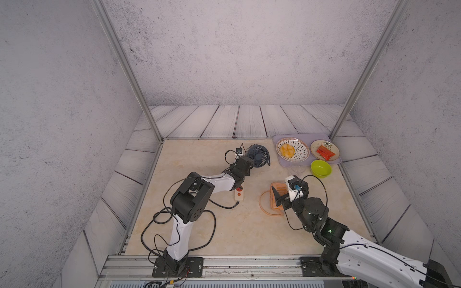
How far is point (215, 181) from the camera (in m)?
0.61
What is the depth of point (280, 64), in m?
0.90
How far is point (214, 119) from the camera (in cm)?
115.4
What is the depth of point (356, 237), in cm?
53.7
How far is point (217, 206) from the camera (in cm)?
92.0
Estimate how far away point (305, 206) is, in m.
0.56
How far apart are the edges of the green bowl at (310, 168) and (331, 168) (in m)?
0.12
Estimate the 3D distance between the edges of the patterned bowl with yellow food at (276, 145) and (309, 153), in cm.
20.4
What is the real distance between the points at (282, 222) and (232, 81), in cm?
76.1
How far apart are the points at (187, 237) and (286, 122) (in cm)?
88.3
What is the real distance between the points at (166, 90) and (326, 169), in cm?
100.2
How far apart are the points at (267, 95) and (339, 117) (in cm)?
49.3
